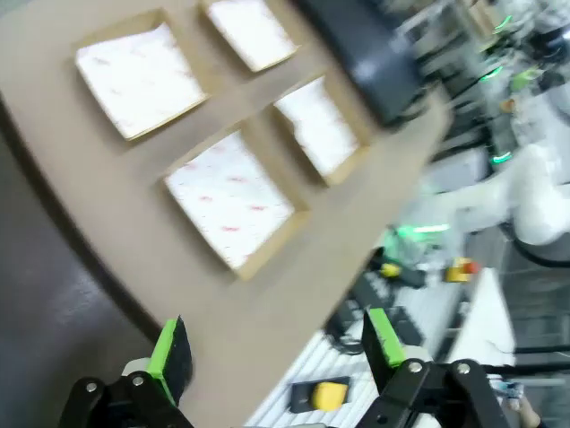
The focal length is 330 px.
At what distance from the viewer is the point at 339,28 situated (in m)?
0.564

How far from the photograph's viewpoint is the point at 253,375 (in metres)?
0.351

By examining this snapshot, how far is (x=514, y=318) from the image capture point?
2.815 meters

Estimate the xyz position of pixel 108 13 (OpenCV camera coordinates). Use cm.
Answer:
(-22.9, -26.1, 32.2)

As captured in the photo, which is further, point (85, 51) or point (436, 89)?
point (436, 89)

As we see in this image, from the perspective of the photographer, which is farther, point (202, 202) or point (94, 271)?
point (202, 202)

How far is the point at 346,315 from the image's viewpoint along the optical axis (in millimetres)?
633

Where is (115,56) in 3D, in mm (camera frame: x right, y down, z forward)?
(-203, -188, 320)

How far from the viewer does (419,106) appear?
0.659 metres

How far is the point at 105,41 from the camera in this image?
31.1 centimetres

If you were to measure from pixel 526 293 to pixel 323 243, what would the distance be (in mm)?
3756

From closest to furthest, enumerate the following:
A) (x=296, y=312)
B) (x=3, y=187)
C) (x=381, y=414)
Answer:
(x=381, y=414) → (x=3, y=187) → (x=296, y=312)

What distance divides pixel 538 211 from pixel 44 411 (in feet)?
2.856

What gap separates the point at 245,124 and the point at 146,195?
0.151m

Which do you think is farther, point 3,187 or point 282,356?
point 282,356

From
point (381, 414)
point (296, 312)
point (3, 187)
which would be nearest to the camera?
point (381, 414)

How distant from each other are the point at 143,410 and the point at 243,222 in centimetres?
31.2

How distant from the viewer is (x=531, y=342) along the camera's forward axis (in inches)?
96.73

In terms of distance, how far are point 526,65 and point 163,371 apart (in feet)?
8.153

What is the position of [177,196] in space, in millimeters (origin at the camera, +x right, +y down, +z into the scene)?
(-116, -19, 338)

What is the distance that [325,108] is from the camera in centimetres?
49.8

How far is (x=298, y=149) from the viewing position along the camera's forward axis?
0.444m

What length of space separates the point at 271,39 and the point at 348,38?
19.7 cm
